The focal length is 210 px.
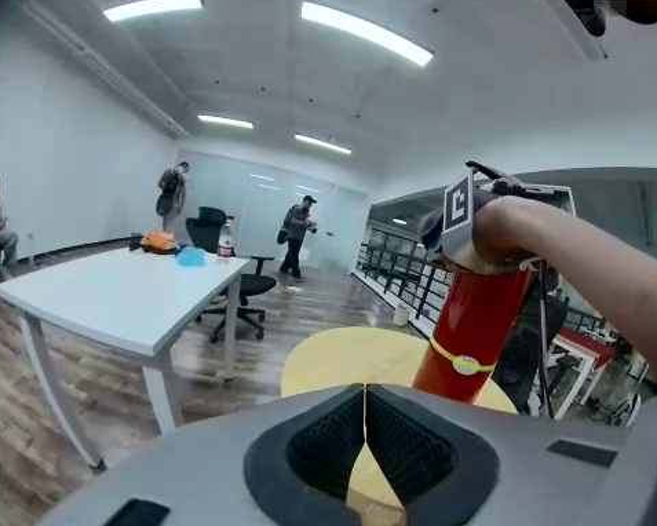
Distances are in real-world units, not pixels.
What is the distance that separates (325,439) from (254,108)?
5980 mm

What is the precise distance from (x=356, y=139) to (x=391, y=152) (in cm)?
96.3

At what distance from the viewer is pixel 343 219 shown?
5.489m

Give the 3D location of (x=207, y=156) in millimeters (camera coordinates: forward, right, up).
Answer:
(4887, -3167, 2757)

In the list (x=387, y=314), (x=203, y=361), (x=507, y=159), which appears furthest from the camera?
(x=387, y=314)

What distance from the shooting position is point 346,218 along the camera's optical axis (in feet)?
18.010

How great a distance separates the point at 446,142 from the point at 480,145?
80.5cm

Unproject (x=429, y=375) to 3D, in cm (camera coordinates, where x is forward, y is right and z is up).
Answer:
(31.4, 17.7, -20.3)

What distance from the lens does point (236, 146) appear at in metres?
4.956

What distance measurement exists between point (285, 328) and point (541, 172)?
302.6 centimetres

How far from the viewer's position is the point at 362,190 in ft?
17.866

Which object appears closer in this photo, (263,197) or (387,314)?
(387,314)

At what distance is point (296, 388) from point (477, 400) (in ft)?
1.484

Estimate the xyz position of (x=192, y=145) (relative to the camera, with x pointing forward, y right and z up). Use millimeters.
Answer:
(4783, -3625, 3092)

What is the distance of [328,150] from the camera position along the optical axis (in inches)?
205.39

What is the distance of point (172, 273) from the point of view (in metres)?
0.699

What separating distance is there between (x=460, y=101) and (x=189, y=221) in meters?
4.077

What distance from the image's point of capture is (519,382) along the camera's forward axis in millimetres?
691

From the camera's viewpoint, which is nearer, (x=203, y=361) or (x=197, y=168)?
(x=203, y=361)

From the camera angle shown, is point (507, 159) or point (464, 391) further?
point (507, 159)

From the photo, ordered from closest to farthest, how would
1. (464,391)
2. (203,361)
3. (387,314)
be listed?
1. (464,391)
2. (203,361)
3. (387,314)

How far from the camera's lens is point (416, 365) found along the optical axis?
0.512 m

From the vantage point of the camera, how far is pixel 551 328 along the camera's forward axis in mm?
573
